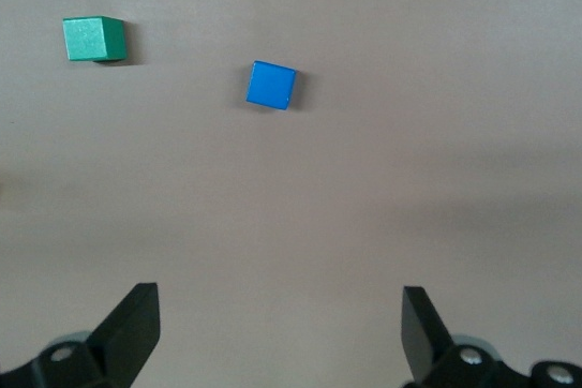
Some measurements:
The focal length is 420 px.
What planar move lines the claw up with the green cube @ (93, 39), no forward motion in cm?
24.5 left, 14.7 up
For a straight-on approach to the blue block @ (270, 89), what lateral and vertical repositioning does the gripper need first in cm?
3.3 left, 8.7 up
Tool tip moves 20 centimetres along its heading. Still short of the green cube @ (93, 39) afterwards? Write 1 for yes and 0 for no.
1
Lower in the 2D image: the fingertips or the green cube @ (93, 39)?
the fingertips
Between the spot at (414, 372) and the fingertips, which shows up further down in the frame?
the spot at (414, 372)
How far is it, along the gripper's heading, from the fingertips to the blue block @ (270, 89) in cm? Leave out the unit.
31.5
